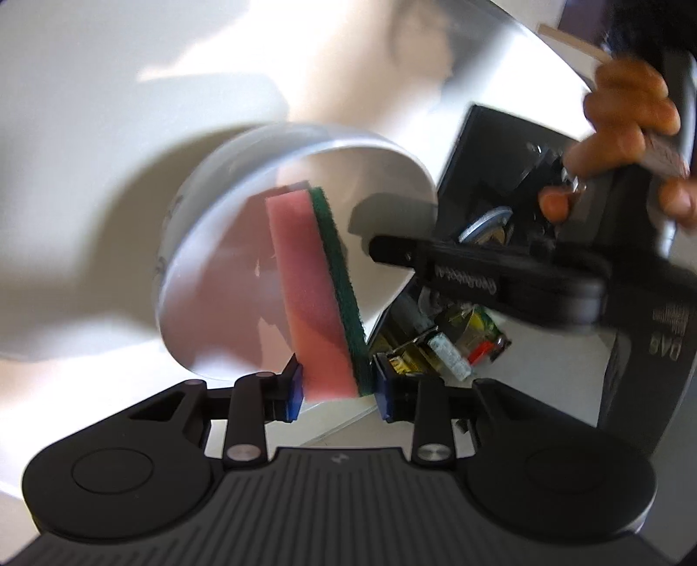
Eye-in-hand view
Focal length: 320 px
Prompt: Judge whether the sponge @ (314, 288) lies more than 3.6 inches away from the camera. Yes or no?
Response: yes

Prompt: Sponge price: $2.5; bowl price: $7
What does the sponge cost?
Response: $2.5

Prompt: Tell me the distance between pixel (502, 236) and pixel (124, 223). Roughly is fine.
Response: roughly 18 inches

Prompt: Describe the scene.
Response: A black gripper holds a pink and green sponge over a white bowl-like container on a pale, shiny surface. At the upper right, a hand is near a black robot arm or similar device. Assorted items, some in bright packaging, are in the background on the right.

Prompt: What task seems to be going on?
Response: Picking up or placing a sponge

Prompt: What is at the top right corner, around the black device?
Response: It is a person's hand.

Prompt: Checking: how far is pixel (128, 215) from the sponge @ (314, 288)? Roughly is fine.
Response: roughly 5 inches

